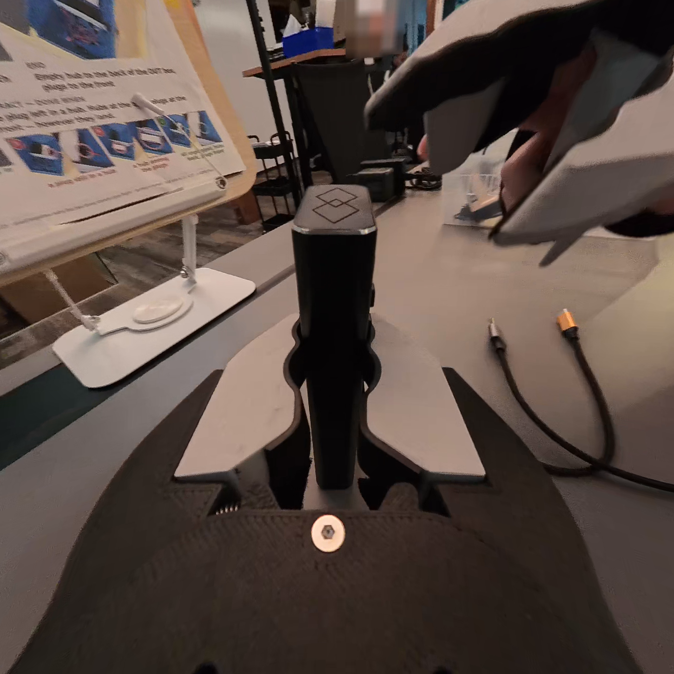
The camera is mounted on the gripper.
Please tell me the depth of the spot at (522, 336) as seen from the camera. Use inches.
10.4 in
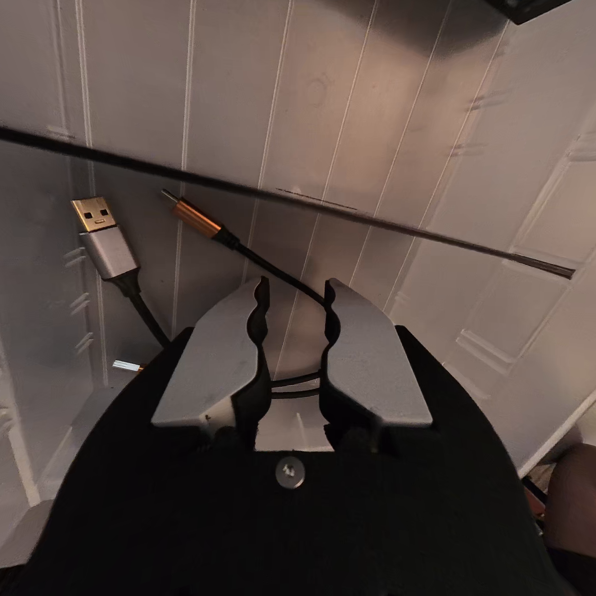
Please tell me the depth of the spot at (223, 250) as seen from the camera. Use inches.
5.3 in
